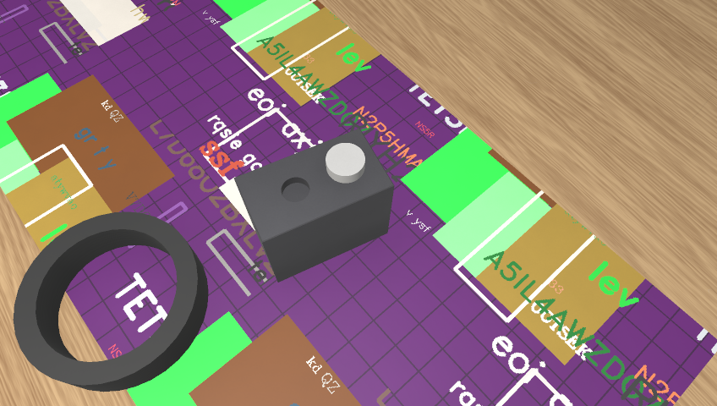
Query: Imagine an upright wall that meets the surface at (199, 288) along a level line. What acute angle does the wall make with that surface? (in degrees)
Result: 2°.
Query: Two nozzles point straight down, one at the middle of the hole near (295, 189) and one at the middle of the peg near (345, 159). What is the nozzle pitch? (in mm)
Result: 30mm.
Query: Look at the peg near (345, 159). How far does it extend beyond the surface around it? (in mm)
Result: 7mm.
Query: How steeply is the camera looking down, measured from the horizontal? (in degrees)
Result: 62°.
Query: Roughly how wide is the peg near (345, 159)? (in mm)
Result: 21mm.
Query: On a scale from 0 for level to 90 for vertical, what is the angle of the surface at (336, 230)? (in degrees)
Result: 90°.
